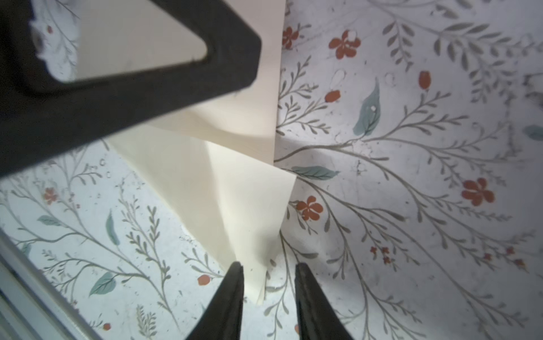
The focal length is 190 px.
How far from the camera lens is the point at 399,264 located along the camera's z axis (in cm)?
10.9

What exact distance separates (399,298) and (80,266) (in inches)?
9.78

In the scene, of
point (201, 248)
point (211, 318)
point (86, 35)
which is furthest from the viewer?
point (86, 35)

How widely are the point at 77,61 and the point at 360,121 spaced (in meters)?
0.24

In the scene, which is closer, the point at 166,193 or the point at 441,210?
the point at 441,210

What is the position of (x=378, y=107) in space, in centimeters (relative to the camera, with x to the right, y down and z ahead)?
(6.4, -3.2, 11.1)

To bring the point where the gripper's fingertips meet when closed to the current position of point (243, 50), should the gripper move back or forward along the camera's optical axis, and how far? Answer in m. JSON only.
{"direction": "back", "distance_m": 0.035}

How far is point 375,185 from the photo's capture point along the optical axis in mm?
112

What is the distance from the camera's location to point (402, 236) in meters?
0.11

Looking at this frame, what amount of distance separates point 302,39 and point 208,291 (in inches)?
6.86

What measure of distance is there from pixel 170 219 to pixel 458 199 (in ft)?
0.60

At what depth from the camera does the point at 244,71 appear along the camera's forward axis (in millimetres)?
63

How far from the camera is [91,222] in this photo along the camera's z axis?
0.534ft

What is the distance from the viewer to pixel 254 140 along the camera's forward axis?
12.8 cm

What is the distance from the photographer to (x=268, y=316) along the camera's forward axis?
127 mm

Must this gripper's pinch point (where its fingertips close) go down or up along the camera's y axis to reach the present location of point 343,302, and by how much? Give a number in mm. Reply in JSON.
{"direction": "down", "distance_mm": 28}

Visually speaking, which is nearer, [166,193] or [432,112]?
[432,112]

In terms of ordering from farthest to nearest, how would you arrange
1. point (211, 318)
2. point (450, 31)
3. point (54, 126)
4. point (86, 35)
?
point (86, 35), point (450, 31), point (211, 318), point (54, 126)

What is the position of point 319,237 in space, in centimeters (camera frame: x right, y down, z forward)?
(3.1, 4.2, 12.0)

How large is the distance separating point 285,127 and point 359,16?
0.07m

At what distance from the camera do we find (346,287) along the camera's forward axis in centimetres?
11.6

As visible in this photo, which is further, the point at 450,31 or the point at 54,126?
the point at 450,31

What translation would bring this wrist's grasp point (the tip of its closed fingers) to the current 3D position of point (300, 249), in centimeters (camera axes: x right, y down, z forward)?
(2.0, 0.0, 2.8)

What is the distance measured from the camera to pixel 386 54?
0.11 m

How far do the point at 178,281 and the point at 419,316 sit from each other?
0.16 m

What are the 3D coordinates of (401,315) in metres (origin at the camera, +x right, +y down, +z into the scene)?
(0.076, 0.081, 0.109)

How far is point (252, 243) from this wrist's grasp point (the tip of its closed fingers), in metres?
0.04
